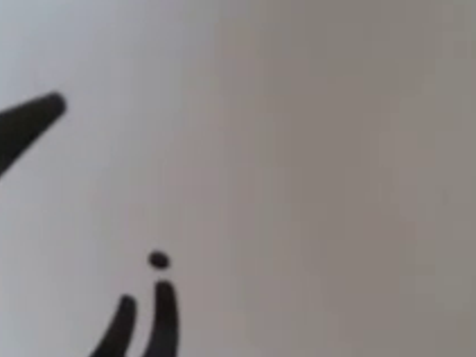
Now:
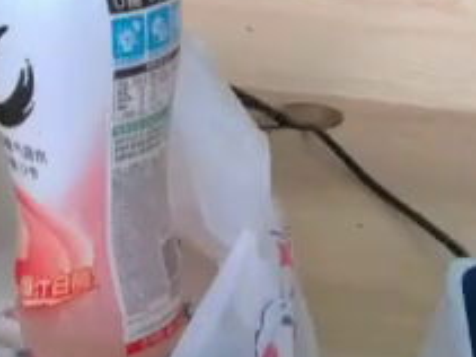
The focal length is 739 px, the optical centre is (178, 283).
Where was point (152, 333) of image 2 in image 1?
out of view
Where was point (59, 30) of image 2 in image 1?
hidden
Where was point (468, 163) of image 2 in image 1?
out of view
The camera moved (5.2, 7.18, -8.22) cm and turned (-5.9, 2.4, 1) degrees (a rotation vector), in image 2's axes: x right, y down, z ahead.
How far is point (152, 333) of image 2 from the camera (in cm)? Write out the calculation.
Same point in image 1: out of view, so can't triangulate
Depth ≈ 29.8 cm
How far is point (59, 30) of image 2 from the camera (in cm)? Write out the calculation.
Same point in image 1: hidden, so can't triangulate
Depth ≈ 21.4 cm
